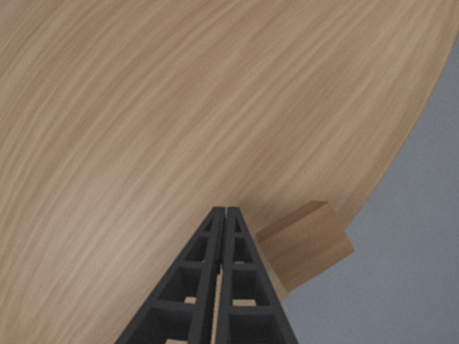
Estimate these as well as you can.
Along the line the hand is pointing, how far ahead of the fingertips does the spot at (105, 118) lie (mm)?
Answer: 45 mm more.
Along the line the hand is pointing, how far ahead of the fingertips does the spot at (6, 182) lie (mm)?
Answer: 19 mm more.
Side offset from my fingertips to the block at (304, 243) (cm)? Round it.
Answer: Close to 4 cm right.
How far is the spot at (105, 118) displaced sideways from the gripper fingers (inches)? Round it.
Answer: 3 in left to line up with the spot at (105, 118).
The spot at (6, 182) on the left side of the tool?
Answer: Yes
